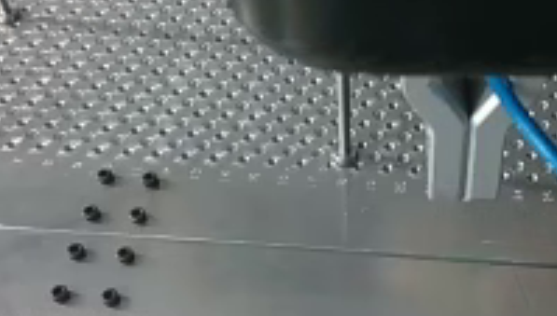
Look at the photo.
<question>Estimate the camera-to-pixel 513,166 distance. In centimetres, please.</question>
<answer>57.7 cm, roughly.</answer>
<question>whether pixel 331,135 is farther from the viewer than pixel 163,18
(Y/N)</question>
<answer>N.</answer>
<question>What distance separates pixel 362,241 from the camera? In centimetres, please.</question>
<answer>54.8 cm or so.</answer>
